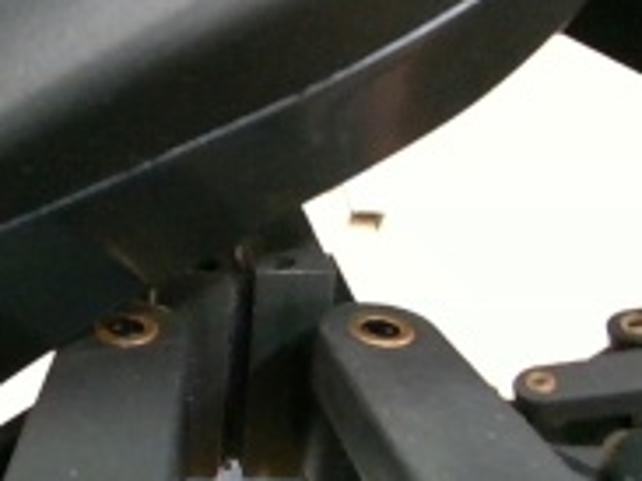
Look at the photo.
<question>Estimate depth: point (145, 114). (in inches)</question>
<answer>2.8 inches</answer>
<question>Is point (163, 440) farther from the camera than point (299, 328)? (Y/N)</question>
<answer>N</answer>
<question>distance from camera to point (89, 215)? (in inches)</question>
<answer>2.9 inches</answer>
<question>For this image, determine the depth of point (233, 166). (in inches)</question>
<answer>3.1 inches</answer>
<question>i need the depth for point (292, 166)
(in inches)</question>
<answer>3.3 inches</answer>
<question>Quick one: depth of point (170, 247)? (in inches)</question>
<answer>2.9 inches</answer>
